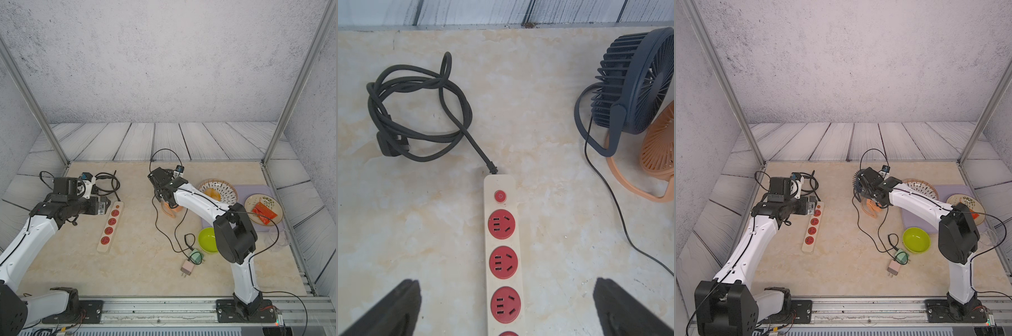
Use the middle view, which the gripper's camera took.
From the viewpoint of this photo, the cream-white power strip @ <502, 252> is 23.8 centimetres away.
I need to move sideways to line up with the cream-white power strip @ <502, 252>, and the move is 0.3 centimetres to the right.
